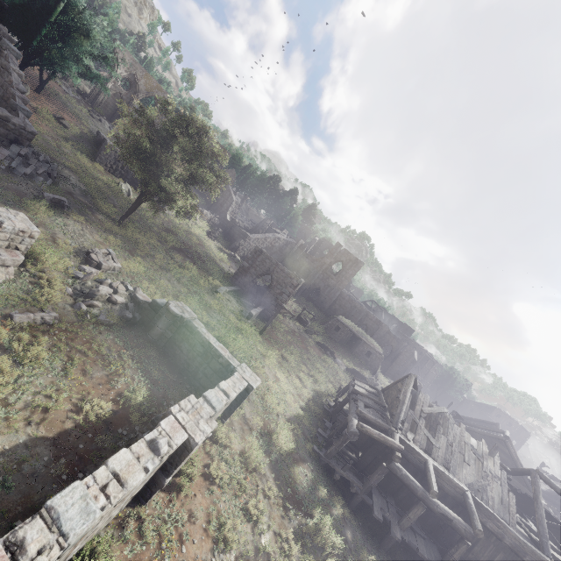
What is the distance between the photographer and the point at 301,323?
37188 millimetres

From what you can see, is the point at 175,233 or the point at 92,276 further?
the point at 175,233

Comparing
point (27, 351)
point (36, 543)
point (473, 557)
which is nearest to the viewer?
point (36, 543)

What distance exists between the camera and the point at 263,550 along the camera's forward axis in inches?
376

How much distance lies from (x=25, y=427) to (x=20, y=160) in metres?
17.1

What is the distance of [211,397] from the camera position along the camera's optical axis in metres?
9.76

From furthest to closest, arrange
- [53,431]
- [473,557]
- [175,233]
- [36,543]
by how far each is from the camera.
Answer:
[175,233]
[473,557]
[53,431]
[36,543]

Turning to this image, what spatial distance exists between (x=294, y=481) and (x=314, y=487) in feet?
4.01

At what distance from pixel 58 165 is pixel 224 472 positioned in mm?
23933

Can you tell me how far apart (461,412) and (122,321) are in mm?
86512

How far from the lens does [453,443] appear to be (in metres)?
18.0

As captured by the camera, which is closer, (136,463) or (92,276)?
(136,463)

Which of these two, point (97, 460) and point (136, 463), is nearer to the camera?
point (136, 463)

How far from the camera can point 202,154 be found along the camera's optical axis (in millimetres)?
19359

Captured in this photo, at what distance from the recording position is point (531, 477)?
18406 millimetres

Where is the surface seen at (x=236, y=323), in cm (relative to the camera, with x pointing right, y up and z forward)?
(-334, -328, 2119)

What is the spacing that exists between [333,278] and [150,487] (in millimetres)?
42827

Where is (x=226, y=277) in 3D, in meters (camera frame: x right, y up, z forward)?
(-5.81, 0.33, 30.25)

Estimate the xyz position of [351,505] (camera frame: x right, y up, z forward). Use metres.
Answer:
(3.72, -11.72, 14.62)

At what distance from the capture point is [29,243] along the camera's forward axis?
35.9 ft

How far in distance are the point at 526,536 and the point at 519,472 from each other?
179 inches

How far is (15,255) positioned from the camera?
1046 centimetres

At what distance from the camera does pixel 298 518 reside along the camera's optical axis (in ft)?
38.2
